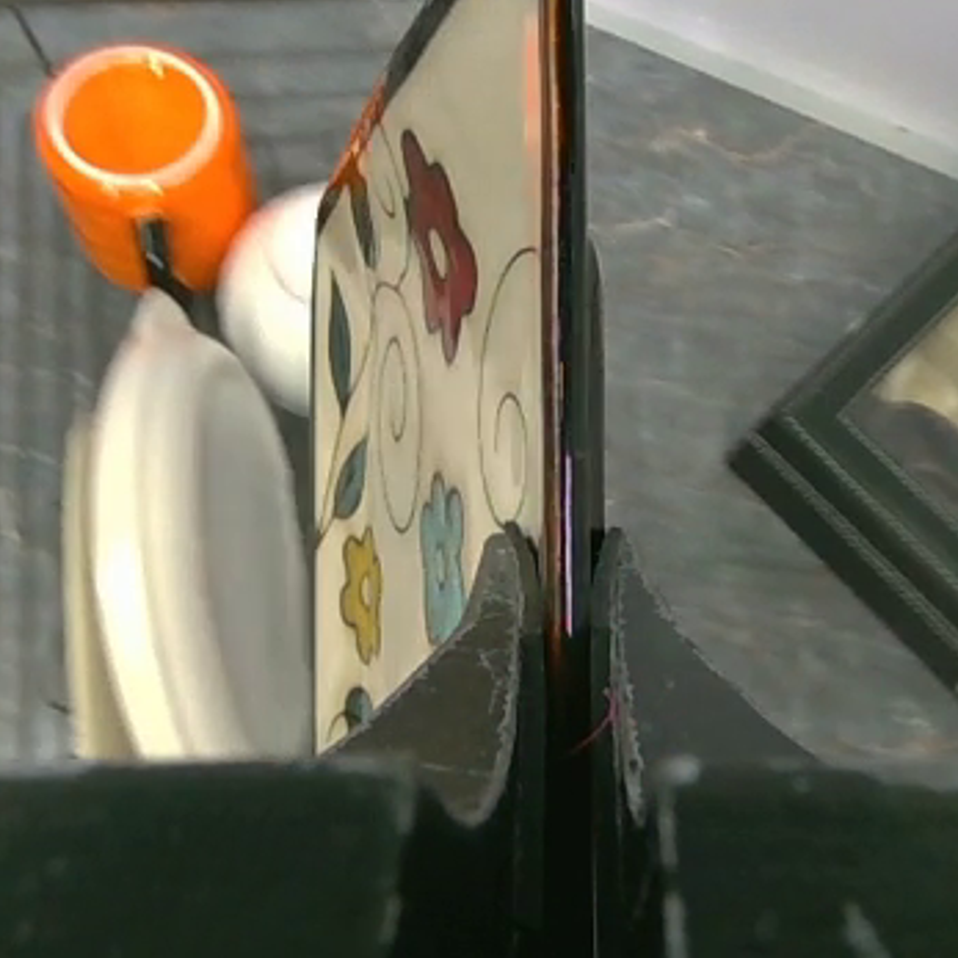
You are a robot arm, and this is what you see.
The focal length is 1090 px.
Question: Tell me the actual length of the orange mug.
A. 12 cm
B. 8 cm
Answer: A.

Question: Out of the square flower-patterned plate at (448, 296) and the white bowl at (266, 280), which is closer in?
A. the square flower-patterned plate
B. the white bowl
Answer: A.

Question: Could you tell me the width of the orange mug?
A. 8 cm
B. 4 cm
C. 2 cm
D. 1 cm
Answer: A.

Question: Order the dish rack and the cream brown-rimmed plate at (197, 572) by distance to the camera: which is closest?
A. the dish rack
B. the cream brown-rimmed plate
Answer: B.

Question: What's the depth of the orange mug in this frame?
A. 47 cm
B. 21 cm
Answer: A.

